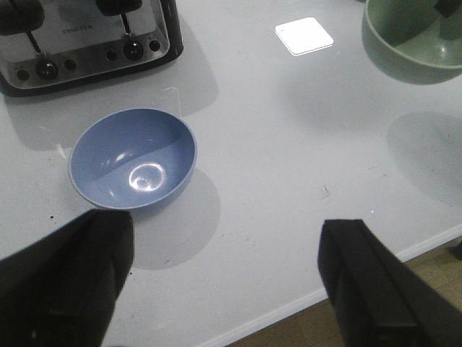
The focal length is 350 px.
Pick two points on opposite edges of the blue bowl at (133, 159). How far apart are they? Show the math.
True span ≈ 13.2 cm
Edges: (69, 171), (195, 145)
Apparent span = sqrt((195 - 69)^2 + (171 - 145)^2) = 129 px
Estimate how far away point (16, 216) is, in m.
0.401
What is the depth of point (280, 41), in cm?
58.2
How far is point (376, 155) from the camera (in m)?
0.440
